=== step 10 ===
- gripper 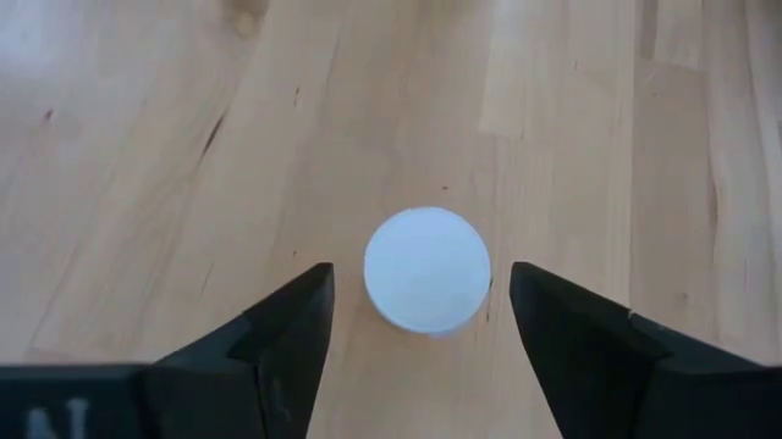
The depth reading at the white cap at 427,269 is 5 inches.
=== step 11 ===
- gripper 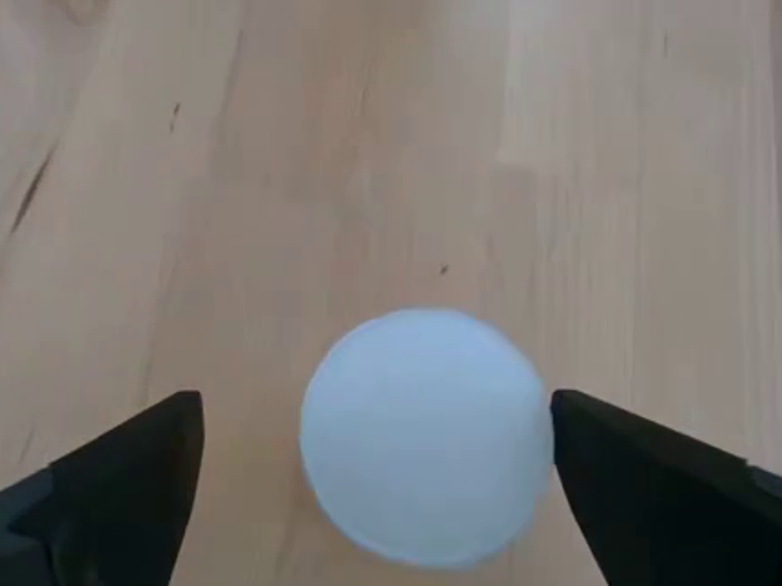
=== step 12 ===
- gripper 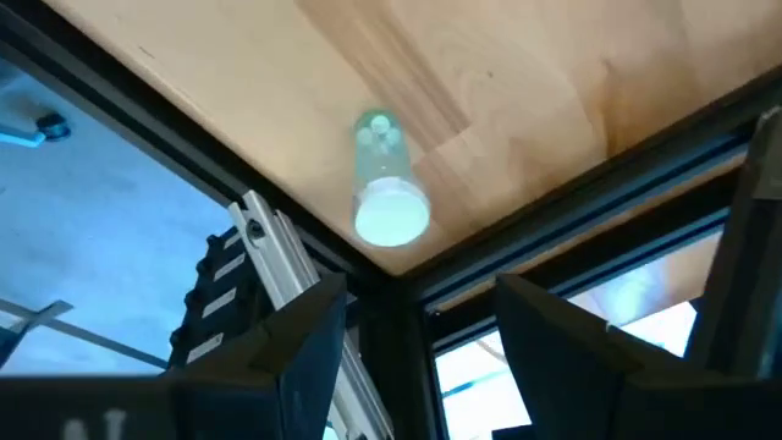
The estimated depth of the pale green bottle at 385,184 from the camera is 5 inches.
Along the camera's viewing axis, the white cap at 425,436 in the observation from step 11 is 4 inches out.
